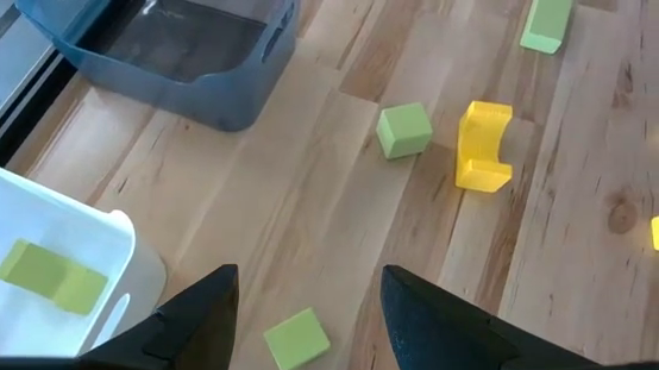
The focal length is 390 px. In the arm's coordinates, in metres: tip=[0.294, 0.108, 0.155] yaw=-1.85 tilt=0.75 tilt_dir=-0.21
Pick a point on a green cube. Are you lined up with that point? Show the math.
Green cube: pixel (296, 340)
Where the gripper would land if lowered straight down: (314, 337)
Error right in the image ≈ -0.011 m
Error up in the image ≈ -0.002 m
Image right, in the arm's axes = (cos(yaw), sin(yaw)) = (cos(-1.85), sin(-1.85)) = (-0.276, -0.961)
Image up, in the arm's axes = (-sin(yaw), cos(yaw)) = (0.961, -0.276)
Move = error right × image right + error up × image up = -0.011 × (-0.276, -0.961) + (-0.002) × (0.961, -0.276) = (0.001, 0.011) m
New position = tip + move = (0.294, 0.108) + (0.001, 0.011) = (0.295, 0.119) m
Distance to move = √(0.001² + 0.011²) = 0.011 m
Lined up (within 0.02 m)? 0.011 < 0.02, so yes
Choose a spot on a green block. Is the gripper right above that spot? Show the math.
Green block: pixel (50, 274)
Where the gripper would land if lowered straight down: (314, 337)
Error right in the image ≈ -0.186 m
Error up in the image ≈ 0.043 m
Image right, in the arm's axes = (cos(yaw), sin(yaw)) = (cos(-1.85), sin(-1.85)) = (-0.276, -0.961)
Image up, in the arm's axes = (-sin(yaw), cos(yaw)) = (0.961, -0.276)
Move = error right × image right + error up × image up = -0.186 × (-0.276, -0.961) + 0.043 × (0.961, -0.276) = (0.093, 0.167) m
New position = tip + move = (0.294, 0.108) + (0.093, 0.167) = (0.387, 0.275) m
Distance to move = √(0.093² + 0.167²) = 0.191 m
Lined up (within 0.02 m)? 0.191 ≥ 0.02, so no
